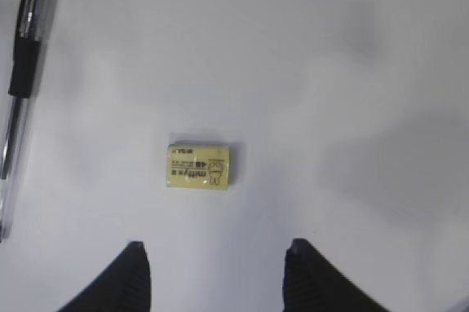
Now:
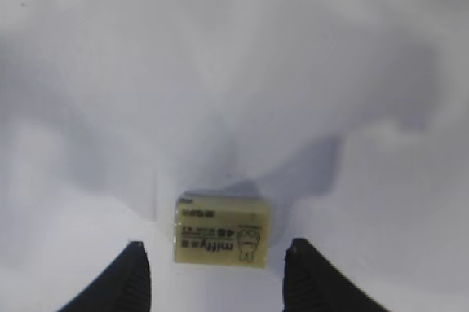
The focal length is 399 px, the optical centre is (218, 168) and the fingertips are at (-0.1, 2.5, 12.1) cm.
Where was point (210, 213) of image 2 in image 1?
[190, 151]
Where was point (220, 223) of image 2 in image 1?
[197, 158]
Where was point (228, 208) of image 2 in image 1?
[202, 147]
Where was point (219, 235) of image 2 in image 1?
[196, 166]
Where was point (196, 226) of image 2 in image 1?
[181, 159]
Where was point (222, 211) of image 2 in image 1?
[198, 150]
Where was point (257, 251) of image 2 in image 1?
[221, 177]
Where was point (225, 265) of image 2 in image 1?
[201, 188]
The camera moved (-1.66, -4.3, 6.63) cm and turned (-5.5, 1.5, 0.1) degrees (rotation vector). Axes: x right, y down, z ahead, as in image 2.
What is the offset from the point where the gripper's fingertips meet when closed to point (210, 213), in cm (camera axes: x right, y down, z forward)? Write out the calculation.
Match in image 1: (190, 151)
Lens distortion: small
With the camera's turn undone = (190, 151) rotated by (5.5, -1.5, -0.1) degrees = (179, 112)
Parallax in y = 112 - 213 = -101 px
Pixels from centre = 112 - 168 = -56 px
Depth = (focal length * move down - pixels from centre * move ahead) / parallax = (399 * (-4.3) - (-56) * 6.63) / (-101) = (-1715.7 - (-371.28)) / (-101) = -1344.42 / (-101) = 13.3 cm
Right of the camera = (x - centre x) * depth / focal length = (210 - 218) * 13.3 / 399 = -0.3 cm
Down from the camera = (y - centre y) * depth / focal length = (213 - 168) * 13.3 / 399 = 1.5 cm
Offset = (right, down, depth) - fingertips = (-0.3, 1.5, 13.3) - (-0.1, 2.5, 12.1) = (-0.2, -1.0, 1.2) cm
If I closed now, would that point be between the fingertips? no
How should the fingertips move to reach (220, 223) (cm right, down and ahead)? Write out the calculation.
Match in image 1: (197, 158)
Lens distortion: small
With the camera's turn undone = (197, 158) rotated by (5.5, -1.5, -0.1) degrees = (186, 119)
Parallax in y = 119 - 223 = -104 px
Pixels from centre = 119 - 168 = -49 px
Depth = (focal length * move down - pixels from centre * move ahead) / parallax = (399 * (-4.3) - (-49) * 6.63) / (-104) = (-1715.7 - (-324.87)) / (-104) = -1390.83 / (-104) = 13.4 cm
Right of the camera = (x - centre x) * depth / focal length = (220 - 218) * 13.4 / 399 = 0.1 cm
Down from the camera = (y - centre y) * depth / focal length = (223 - 168) * 13.4 / 399 = 1.8 cm
Offset = (right, down, depth) - fingertips = (0.1, 1.8, 13.4) - (-0.1, 2.5, 12.1) = (0.2, -0.7, 1.3) cm
If I closed now, would that point be between the fingertips? no
